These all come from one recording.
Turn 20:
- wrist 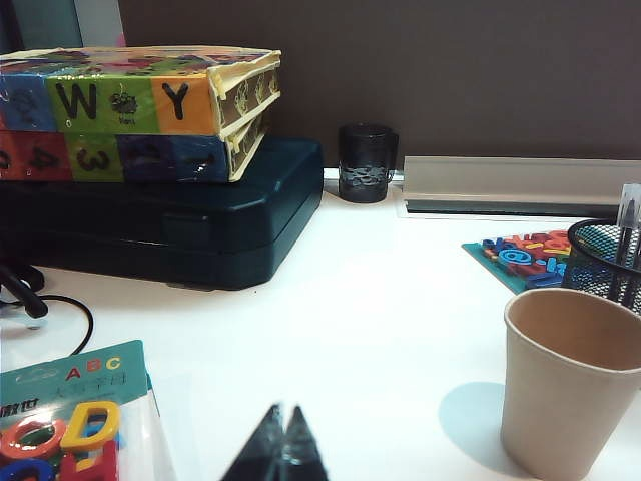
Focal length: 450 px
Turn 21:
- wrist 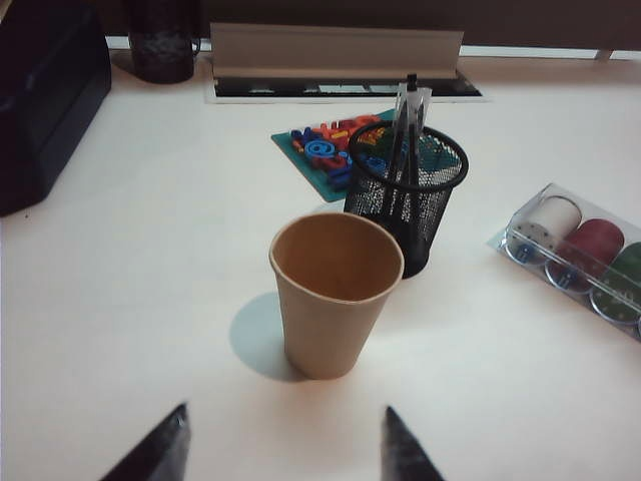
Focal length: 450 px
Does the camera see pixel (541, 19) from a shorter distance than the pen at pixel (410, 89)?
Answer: No.
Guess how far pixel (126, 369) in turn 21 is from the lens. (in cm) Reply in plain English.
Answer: The camera is 29.5 centimetres from pixel (126, 369) in turn 21.
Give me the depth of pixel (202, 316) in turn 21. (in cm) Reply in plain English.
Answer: Close to 33.0 centimetres.
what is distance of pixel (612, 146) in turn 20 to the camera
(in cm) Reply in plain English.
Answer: About 68.8 centimetres from the camera.
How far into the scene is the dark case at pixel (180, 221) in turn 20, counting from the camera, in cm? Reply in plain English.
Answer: 41.7 centimetres.
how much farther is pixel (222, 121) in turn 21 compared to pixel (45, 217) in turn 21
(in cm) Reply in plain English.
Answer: Something like 14.4 centimetres.
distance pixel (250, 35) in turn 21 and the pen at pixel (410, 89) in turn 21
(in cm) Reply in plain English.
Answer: The distance is about 36.4 centimetres.
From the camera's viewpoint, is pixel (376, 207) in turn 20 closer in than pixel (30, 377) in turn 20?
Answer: No.
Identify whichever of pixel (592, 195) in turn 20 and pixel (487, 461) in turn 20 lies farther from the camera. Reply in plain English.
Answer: Probably pixel (592, 195) in turn 20.
